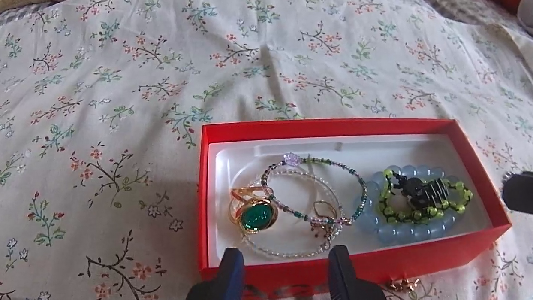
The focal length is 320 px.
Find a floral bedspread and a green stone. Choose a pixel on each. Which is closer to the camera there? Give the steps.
Floral bedspread: at (76, 108), depth ≈ 25.9 cm
Green stone: at (257, 217), depth ≈ 16.1 cm
Comparison: 16.1 < 25.9
Answer: green stone
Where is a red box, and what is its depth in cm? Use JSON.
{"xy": [277, 279], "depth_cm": 14.7}
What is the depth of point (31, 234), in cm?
17.3
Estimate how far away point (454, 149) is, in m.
0.207
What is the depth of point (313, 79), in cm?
32.1
